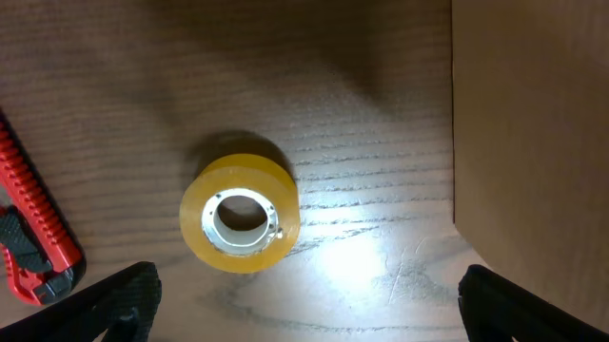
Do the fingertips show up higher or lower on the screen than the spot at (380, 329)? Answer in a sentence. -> The fingertips are higher in the camera image.
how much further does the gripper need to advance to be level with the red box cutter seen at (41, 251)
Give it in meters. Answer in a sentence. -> The gripper's remaining advance to be level with the red box cutter seen at (41, 251) is 0.046m.
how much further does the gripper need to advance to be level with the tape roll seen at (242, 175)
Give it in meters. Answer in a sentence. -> The gripper's remaining advance to be level with the tape roll seen at (242, 175) is 0.045m.
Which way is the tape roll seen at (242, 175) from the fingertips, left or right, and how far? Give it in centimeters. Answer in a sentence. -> Seen from the wrist camera, the tape roll seen at (242, 175) is offset from the fingertips by 2.6cm left.
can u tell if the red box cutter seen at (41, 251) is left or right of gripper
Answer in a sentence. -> Relative to my fingers, the red box cutter seen at (41, 251) is on my left.
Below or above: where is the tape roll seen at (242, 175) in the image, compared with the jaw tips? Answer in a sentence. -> In the image, the tape roll seen at (242, 175) is above the jaw tips.
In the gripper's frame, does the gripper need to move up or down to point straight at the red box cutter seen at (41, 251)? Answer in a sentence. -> To aim directly at the red box cutter seen at (41, 251), the end effector must shift, in its own frame, down.
